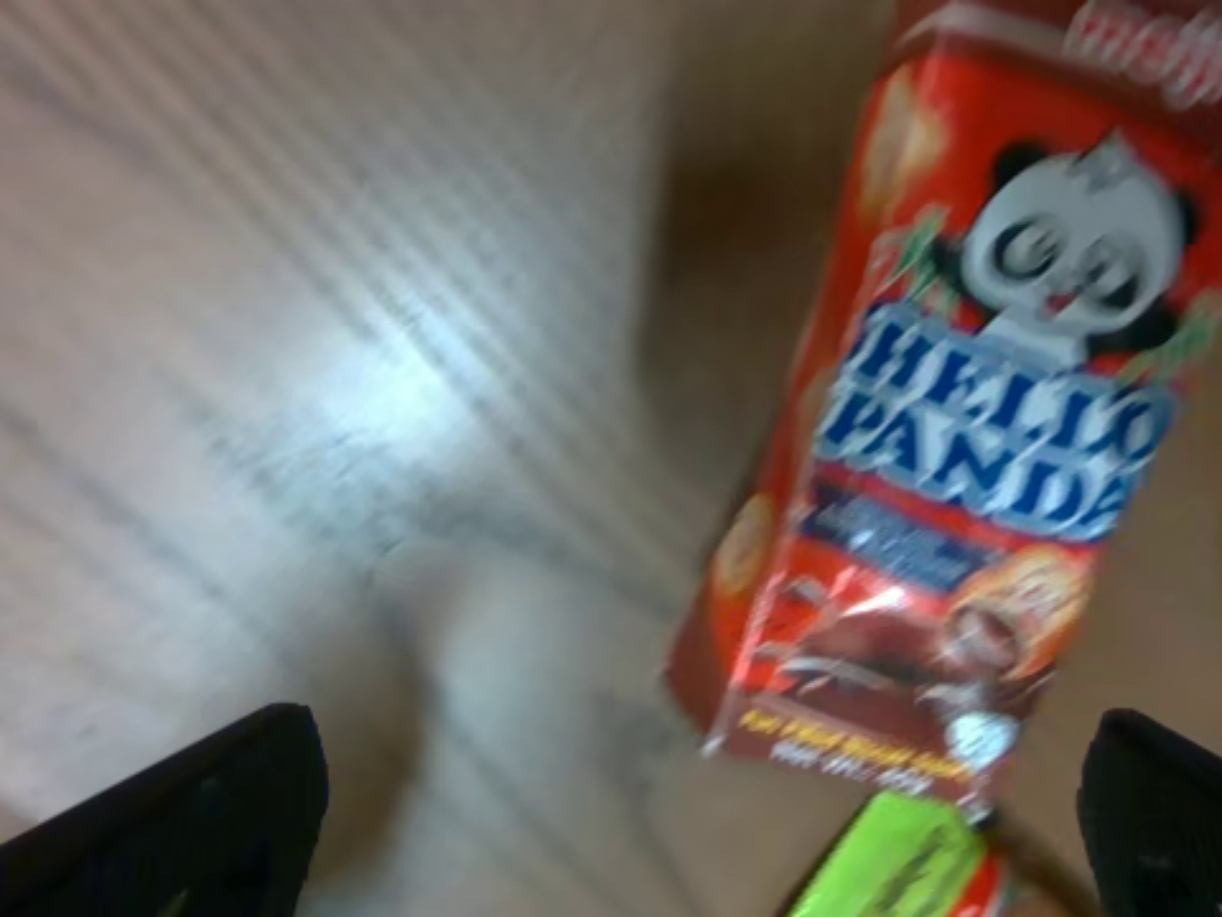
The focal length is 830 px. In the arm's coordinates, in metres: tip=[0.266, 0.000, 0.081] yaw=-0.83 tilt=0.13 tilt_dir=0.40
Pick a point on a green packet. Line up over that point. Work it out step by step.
Green packet: at (912, 867)
Spot straight below the gripper: (673, 470)
Offset right in the picture ≈ 0.060 m
Offset up in the picture ≈ -0.101 m
Picture right, in the arm's axes = (cos(yaw), sin(yaw)) = (cos(-0.83), sin(-0.83)) = (0.675, -0.738)
Picture up, in the arm's axes = (-sin(yaw), cos(yaw)) = (0.738, 0.675)
Move = offset right * picture right + offset up * picture up = 0.060 * (0.675, -0.738) + (-0.101) * (0.738, 0.675) = (-0.034, -0.112) m
Target = tip + move = (0.266, 0.000) + (-0.034, -0.112) = (0.232, -0.112) m
Distance to move = sqrt((-0.034)^2 + (-0.112)^2) = 0.117 m
Lined up before moving (within 0.02 m)? 0.117 >= 0.02, so no
